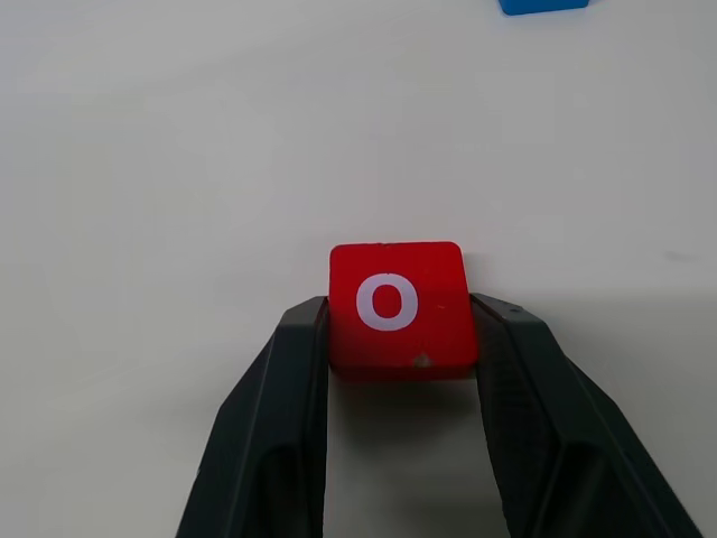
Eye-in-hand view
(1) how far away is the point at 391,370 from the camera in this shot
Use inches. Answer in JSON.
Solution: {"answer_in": 3.5}
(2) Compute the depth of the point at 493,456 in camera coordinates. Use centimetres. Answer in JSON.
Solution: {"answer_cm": 8.0}
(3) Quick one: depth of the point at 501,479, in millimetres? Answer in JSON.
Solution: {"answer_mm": 75}
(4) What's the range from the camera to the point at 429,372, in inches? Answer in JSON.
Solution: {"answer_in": 3.5}
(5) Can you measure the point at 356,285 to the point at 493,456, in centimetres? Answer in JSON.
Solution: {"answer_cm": 4.3}
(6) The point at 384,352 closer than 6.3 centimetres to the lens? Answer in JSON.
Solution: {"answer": false}
